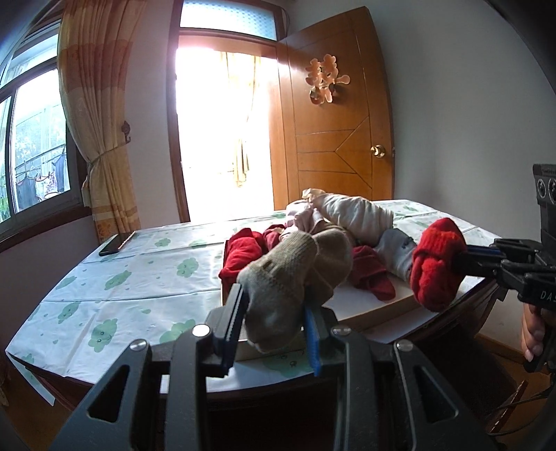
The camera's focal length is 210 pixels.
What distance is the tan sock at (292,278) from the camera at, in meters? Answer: ~0.102 m
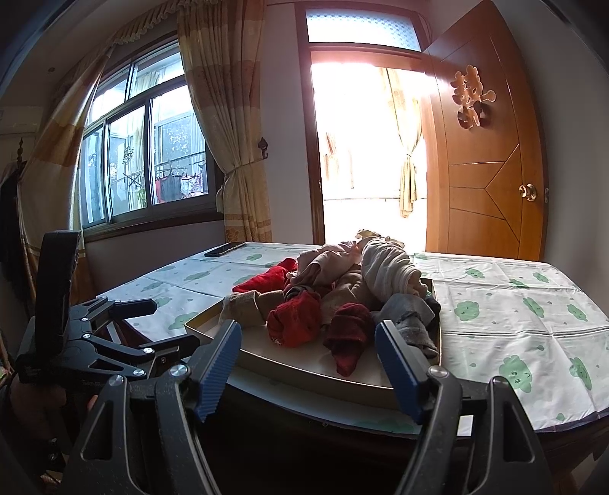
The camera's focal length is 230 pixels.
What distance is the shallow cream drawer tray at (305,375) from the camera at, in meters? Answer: ~0.194 m
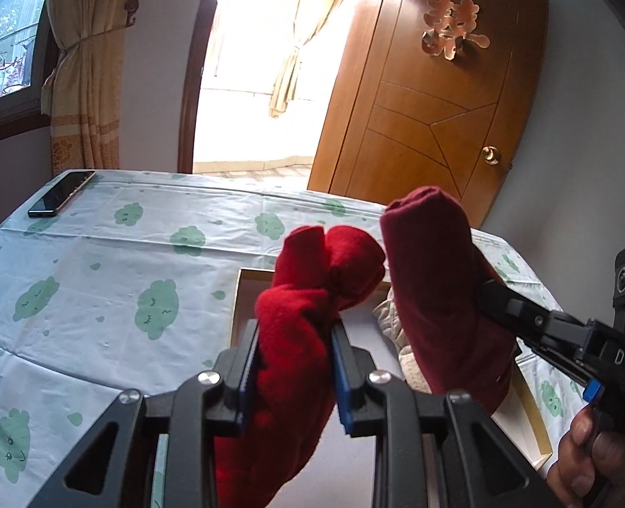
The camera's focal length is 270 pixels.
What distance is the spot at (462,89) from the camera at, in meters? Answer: ~0.708 m
